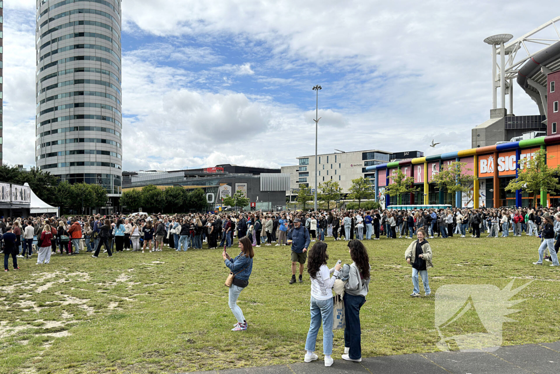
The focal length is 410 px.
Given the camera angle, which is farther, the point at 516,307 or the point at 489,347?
the point at 516,307

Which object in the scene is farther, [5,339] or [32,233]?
[32,233]

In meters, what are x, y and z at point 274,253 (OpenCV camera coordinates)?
(-0.26, 3.00, 18.39)

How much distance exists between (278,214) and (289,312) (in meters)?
20.1

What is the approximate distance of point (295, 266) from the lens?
11391 millimetres

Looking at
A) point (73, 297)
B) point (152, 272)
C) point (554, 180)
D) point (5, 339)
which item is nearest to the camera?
point (5, 339)

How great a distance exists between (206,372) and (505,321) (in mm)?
5533

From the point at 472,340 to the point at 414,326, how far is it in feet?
3.36

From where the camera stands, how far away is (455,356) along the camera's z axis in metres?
5.78

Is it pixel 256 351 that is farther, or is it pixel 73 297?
pixel 73 297

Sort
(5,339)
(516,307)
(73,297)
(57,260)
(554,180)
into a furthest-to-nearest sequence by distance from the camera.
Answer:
(554,180)
(57,260)
(73,297)
(516,307)
(5,339)

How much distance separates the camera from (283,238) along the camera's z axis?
22.8 metres

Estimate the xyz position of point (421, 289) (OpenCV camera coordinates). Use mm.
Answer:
(3547, 2566, 10172)

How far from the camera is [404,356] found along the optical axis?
578cm

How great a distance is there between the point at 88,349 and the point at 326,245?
397 centimetres

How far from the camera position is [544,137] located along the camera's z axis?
46.7m

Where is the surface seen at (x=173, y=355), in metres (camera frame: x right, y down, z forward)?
(-1.56, 2.45, 5.93)

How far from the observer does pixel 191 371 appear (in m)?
5.32

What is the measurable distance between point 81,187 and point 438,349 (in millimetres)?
74525

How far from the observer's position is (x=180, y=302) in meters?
9.12

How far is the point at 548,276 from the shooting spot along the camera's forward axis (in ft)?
38.4

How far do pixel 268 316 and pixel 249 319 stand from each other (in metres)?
0.39

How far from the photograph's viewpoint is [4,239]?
45.9ft
